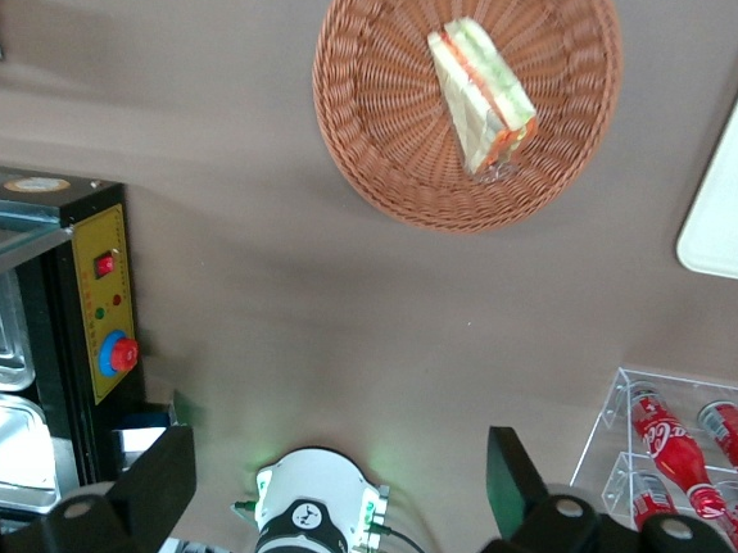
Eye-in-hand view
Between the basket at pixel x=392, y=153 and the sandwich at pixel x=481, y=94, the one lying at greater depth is the basket.
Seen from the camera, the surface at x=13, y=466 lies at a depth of 26.7 in.
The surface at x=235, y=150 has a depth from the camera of 22.9 in.
